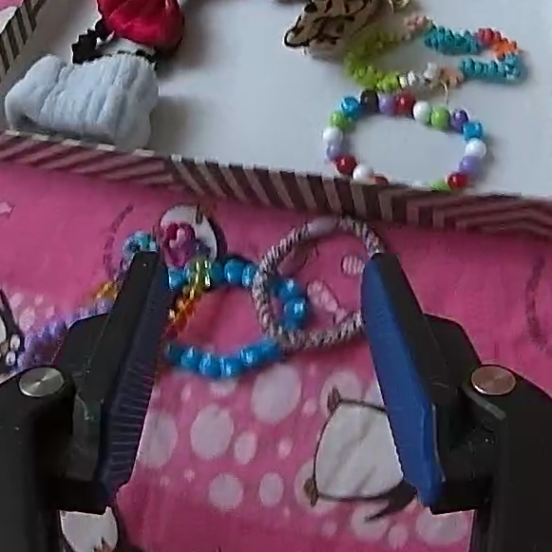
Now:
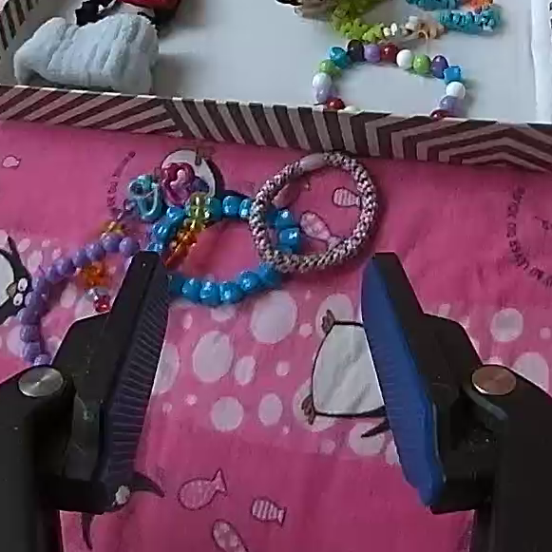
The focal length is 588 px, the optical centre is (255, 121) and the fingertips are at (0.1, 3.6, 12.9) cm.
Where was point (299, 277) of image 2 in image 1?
[304, 353]
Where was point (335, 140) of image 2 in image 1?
[346, 203]
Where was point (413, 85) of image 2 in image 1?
[431, 142]
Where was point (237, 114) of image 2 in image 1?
[241, 174]
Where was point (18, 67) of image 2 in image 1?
[9, 111]
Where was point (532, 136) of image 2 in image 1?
out of view
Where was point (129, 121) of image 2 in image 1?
[127, 172]
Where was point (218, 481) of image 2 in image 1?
out of view
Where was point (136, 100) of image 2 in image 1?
[133, 155]
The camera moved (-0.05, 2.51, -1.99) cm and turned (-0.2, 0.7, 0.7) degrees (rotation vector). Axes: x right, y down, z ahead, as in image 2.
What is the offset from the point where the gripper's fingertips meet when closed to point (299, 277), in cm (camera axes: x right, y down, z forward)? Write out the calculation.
In image 1: (304, 353)
Lens distortion: too large to triangulate
Depth ~ 24.3 cm
Right of the camera ~ 1.9 cm
Down from the camera ~ 6.7 cm
Offset = (right, down, depth) - fingertips = (1.9, 6.7, 24.3) - (0.1, 3.6, 12.9) = (1.8, 3.1, 11.4) cm
Is that point where the fingertips would close? no
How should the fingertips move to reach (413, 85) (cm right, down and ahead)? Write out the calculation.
In image 1: (431, 142)
Lens distortion: small
Without the rotation = (431, 142) rotated by (0.2, -0.7, -0.7) degrees = (423, 138)
Disparity in y = 138 - 85 = 53 px
Pixels from centre = 138 - 121 = 17 px
Depth = (focal length * move down - pixels from centre * move ahead) / disparity = (588 * 2.51 - 17 * (-1.99)) / 53 = (1475.88 - (-33.83)) / 53 = 1509.71 / 53 = 28.5 cm
Right of the camera ~ 7.9 cm
Down from the camera ~ -1.8 cm
Offset = (right, down, depth) - fingertips = (7.9, -1.8, 28.5) - (0.1, 3.6, 12.9) = (7.8, -5.4, 15.6) cm
Is that point where the fingertips would close? no
